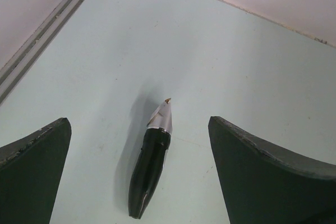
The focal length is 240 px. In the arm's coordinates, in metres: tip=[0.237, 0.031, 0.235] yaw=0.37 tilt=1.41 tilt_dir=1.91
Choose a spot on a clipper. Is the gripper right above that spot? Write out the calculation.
Clipper: at (149, 174)
Spot straight below the gripper: (113, 189)
Gap right in the picture ≈ 0.047 m
Gap up in the picture ≈ 0.015 m
Picture right, in the arm's axes = (cos(yaw), sin(yaw)) = (cos(0.37), sin(0.37)) = (0.932, 0.362)
Picture up, in the arm's axes = (-sin(yaw), cos(yaw)) = (-0.362, 0.932)
Move = gap right * picture right + gap up * picture up = 0.047 * (0.932, 0.362) + 0.015 * (-0.362, 0.932) = (0.038, 0.031) m
Goal = tip + move = (0.237, 0.031) + (0.038, 0.031) = (0.275, 0.062) m
Length of the move = sqrt(0.038^2 + 0.031^2) = 0.049 m
Lined up (within 0.02 m)? 0.049 >= 0.02, so no
